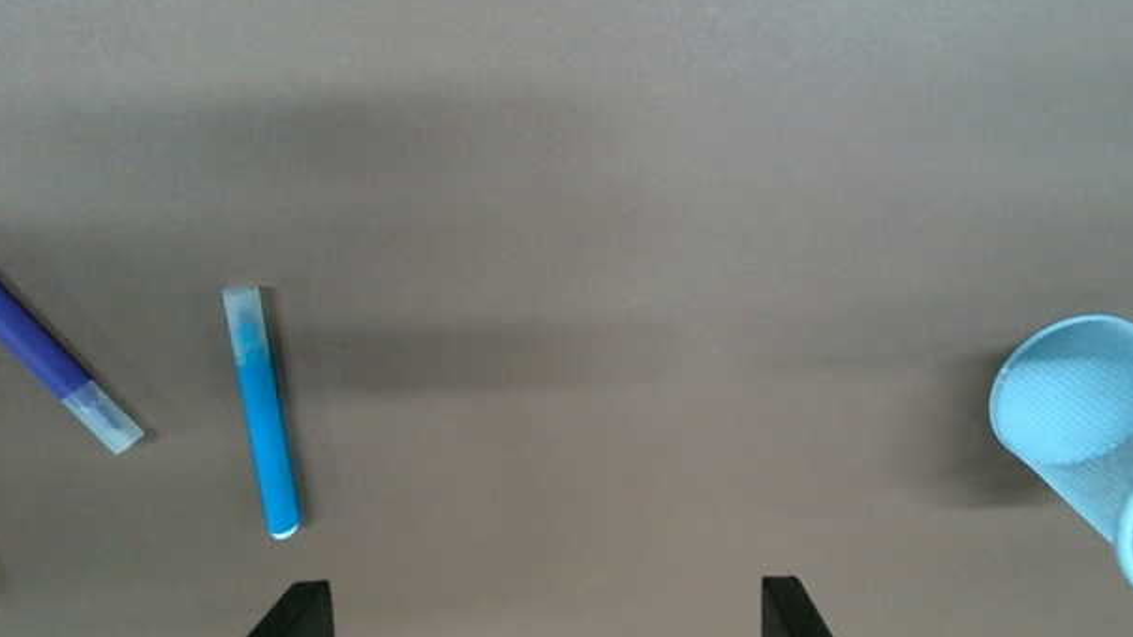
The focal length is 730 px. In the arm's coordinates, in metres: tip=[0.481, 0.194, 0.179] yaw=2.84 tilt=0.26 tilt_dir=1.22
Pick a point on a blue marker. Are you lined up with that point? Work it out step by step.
Blue marker: pixel (263, 410)
Where the gripper would land: (573, 309)
Offset right in the image ≈ -0.145 m
Offset up in the image ≈ -0.044 m
Image right, in the arm's axes = (cos(yaw), sin(yaw)) = (cos(2.84), sin(2.84)) = (-0.955, 0.297)
Image up, in the arm's axes = (-sin(yaw), cos(yaw)) = (-0.297, -0.955)
Move = offset right × image right + offset up × image up = -0.145 × (-0.955, 0.297) + (-0.044) × (-0.297, -0.955) = (0.152, -0.001) m
Target = tip + move = (0.481, 0.194) + (0.152, -0.001) = (0.633, 0.193) m
Distance to move = √(0.152² + (-0.001)²) = 0.152 m
Lined up (within 0.02 m)? 0.152 ≥ 0.02, so no
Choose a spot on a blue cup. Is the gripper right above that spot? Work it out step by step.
Blue cup: pixel (1109, 446)
Where the gripper would land: (573, 309)
Offset right in the image ≈ 0.215 m
Offset up in the image ≈ -0.038 m
Image right, in the arm's axes = (cos(yaw), sin(yaw)) = (cos(2.84), sin(2.84)) = (-0.955, 0.297)
Image up, in the arm's axes = (-sin(yaw), cos(yaw)) = (-0.297, -0.955)
Move = offset right × image right + offset up × image up = 0.215 × (-0.955, 0.297) + (-0.038) × (-0.297, -0.955) = (-0.194, 0.100) m
Target = tip + move = (0.481, 0.194) + (-0.194, 0.100) = (0.287, 0.294) m
Distance to move = √((-0.194)² + 0.100²) = 0.218 m
Lined up (within 0.02 m)? 0.218 ≥ 0.02, so no
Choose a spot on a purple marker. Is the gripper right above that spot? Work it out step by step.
Purple marker: pixel (64, 369)
Where the gripper would land: (573, 309)
Offset right in the image ≈ -0.234 m
Offset up in the image ≈ -0.022 m
Image right, in the arm's axes = (cos(yaw), sin(yaw)) = (cos(2.84), sin(2.84)) = (-0.955, 0.297)
Image up, in the arm's axes = (-sin(yaw), cos(yaw)) = (-0.297, -0.955)
Move = offset right × image right + offset up × image up = -0.234 × (-0.955, 0.297) + (-0.022) × (-0.297, -0.955) = (0.230, -0.048) m
Target = tip + move = (0.481, 0.194) + (0.230, -0.048) = (0.711, 0.146) m
Distance to move = √(0.230² + (-0.048)²) = 0.235 m
Lined up (within 0.02 m)? 0.235 ≥ 0.02, so no
